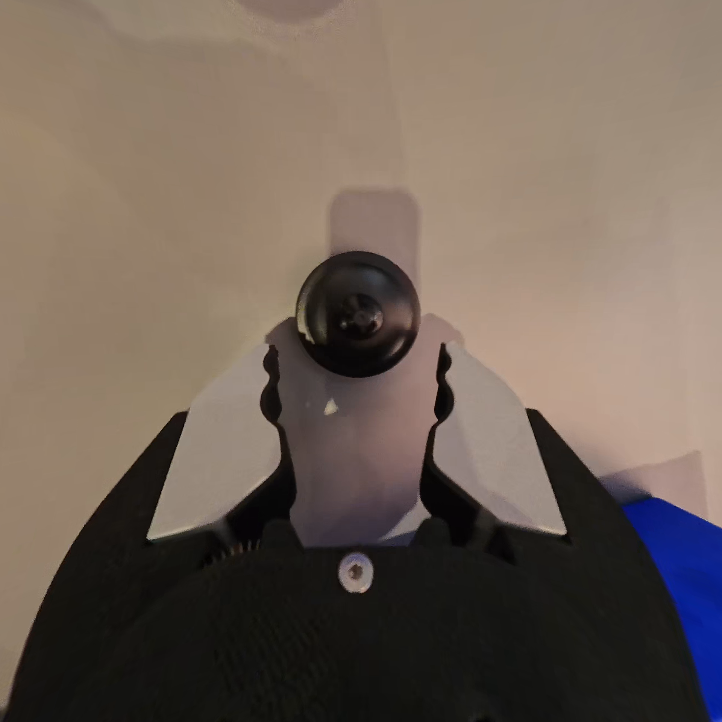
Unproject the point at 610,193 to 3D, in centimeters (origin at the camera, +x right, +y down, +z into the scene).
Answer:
(14.0, -9.4, 17.0)

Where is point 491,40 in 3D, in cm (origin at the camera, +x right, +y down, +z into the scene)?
(6.6, -16.2, 15.4)

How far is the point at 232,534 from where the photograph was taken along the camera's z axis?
0.063 metres

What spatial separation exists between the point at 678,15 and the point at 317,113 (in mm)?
195

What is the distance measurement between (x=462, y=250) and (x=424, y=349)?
5.9cm

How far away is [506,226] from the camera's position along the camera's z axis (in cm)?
17.0

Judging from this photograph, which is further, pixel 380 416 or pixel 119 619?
pixel 380 416

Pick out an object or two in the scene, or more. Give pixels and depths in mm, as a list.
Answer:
- blue bin (680, 566): 153 mm
- table (156, 195): 154 mm
- black lid (357, 314): 137 mm

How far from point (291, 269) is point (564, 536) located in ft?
0.512

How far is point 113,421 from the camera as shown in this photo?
0.563 feet

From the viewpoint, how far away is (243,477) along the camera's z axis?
70 millimetres

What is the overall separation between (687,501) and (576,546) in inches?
9.65

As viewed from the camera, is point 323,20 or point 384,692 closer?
point 384,692

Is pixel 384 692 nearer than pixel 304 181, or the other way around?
pixel 384 692

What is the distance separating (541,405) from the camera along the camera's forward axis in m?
0.189

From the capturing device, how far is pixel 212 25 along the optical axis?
14.4 cm

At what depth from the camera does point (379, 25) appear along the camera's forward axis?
0.489 feet

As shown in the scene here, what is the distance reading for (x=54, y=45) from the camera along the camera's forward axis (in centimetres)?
14.1
